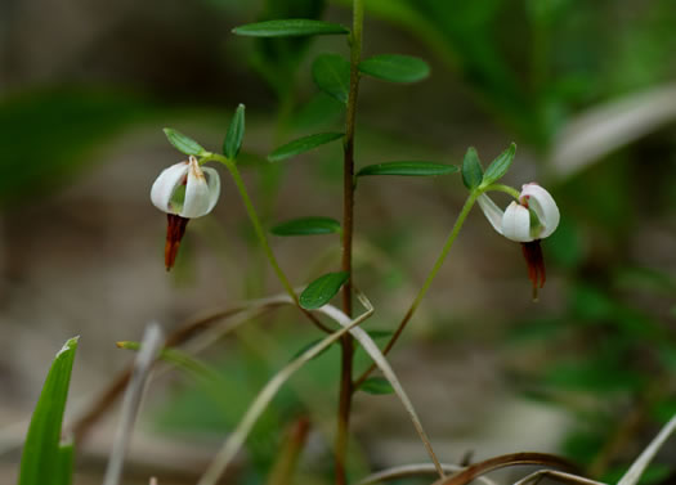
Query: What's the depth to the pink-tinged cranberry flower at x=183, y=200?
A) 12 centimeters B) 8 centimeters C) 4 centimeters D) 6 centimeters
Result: A) 12 centimeters
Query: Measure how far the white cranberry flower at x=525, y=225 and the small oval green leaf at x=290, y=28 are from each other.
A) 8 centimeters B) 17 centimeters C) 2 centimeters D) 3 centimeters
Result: D) 3 centimeters
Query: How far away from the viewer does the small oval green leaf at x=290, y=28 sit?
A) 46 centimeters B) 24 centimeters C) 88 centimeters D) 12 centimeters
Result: D) 12 centimeters
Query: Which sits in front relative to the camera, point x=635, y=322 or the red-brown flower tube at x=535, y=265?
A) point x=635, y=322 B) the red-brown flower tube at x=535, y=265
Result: B) the red-brown flower tube at x=535, y=265
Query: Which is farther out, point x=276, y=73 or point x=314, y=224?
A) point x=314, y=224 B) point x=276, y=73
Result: B) point x=276, y=73
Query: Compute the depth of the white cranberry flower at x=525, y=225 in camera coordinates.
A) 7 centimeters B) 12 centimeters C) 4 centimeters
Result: B) 12 centimeters
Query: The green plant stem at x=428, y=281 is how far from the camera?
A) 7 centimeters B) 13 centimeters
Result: B) 13 centimeters
